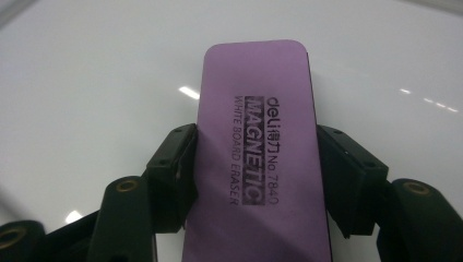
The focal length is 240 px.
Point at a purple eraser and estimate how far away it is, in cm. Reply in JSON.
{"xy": [256, 221], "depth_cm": 7.7}
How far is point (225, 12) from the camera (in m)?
0.171
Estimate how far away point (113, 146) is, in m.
0.136
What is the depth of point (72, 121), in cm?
14.5
